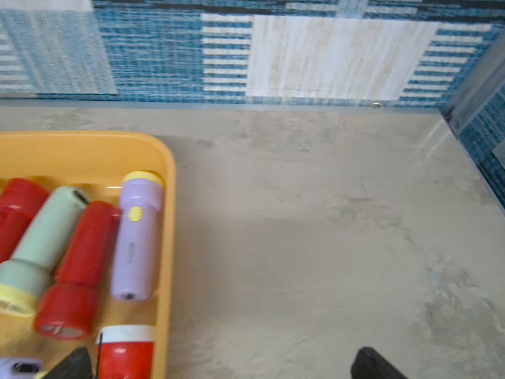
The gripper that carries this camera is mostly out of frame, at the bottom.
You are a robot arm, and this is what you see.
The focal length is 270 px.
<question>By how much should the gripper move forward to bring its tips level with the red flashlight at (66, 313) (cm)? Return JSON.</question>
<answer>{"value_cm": 9.9}</answer>
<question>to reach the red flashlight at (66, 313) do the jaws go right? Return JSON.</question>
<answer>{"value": false}</answer>
